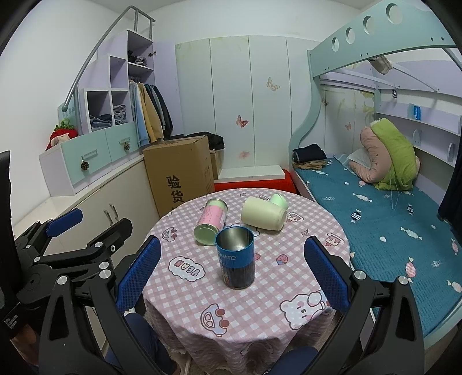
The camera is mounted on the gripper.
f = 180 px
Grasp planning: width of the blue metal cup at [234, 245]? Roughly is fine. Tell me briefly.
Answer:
roughly 59 mm
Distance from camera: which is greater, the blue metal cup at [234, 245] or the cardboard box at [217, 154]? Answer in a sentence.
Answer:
The more distant is the cardboard box.
